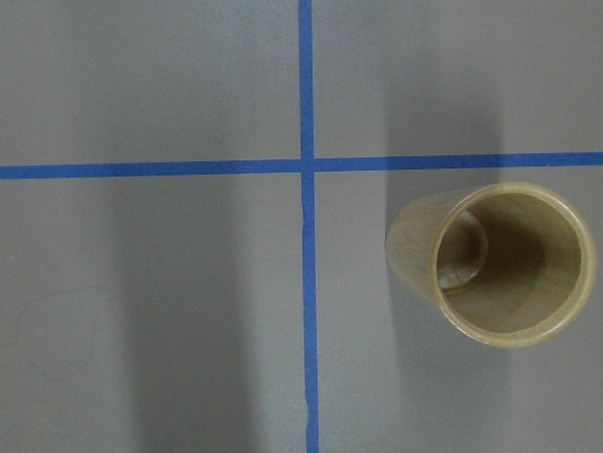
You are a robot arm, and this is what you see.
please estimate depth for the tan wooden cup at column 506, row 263 That's 315 millimeters.
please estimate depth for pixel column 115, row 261 That's 356 millimeters.
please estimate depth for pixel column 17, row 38 That's 349 millimeters.
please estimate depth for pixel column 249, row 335 That's 358 millimeters.
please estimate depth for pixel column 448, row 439 That's 359 millimeters.
